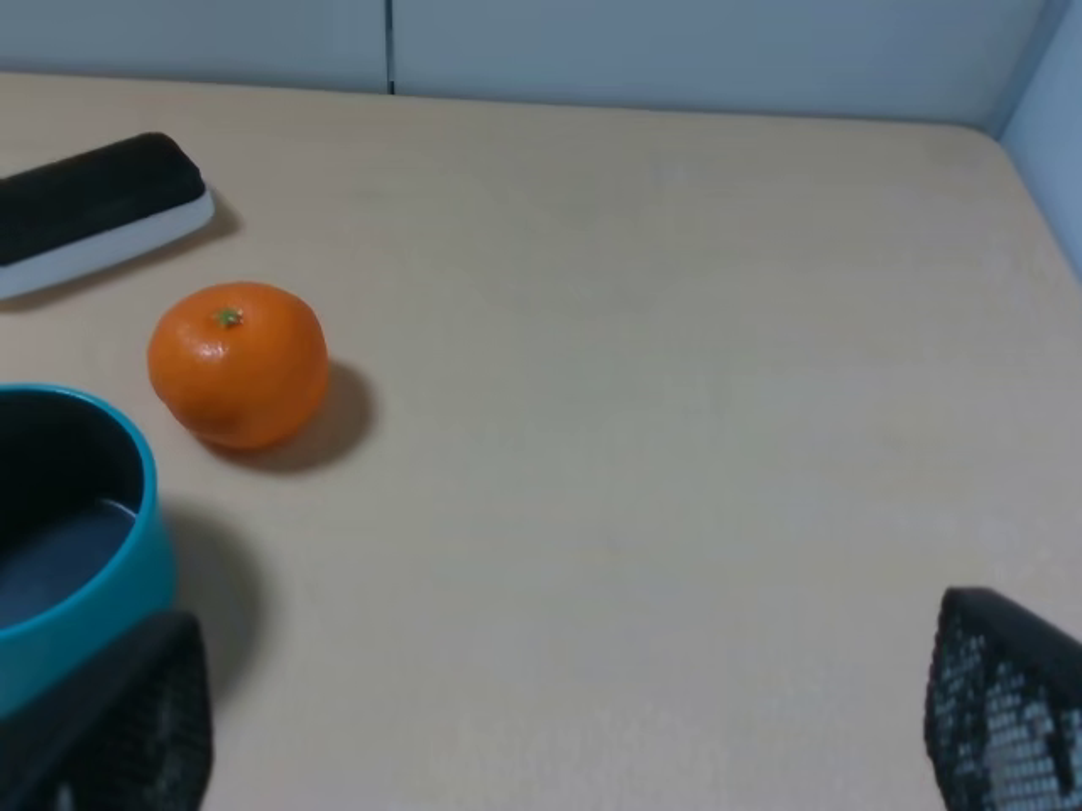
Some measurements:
Q1. To grasp the orange fruit, what opening width is needed? Tell me briefly.
A1. For the orange fruit, the width is 7.4 centimetres.

